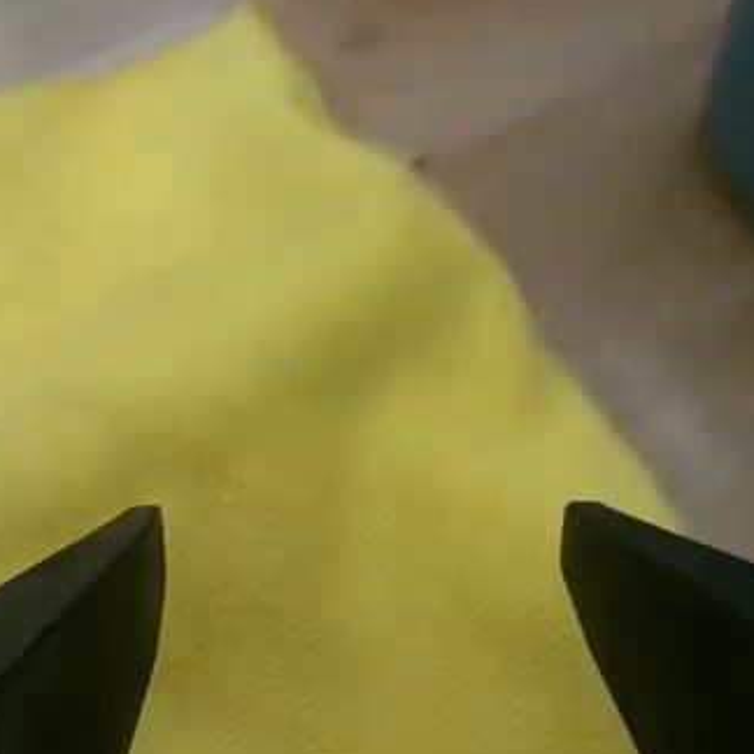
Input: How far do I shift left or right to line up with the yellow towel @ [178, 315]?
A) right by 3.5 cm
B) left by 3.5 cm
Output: B
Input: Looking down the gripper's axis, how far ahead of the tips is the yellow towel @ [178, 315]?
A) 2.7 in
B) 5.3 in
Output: A
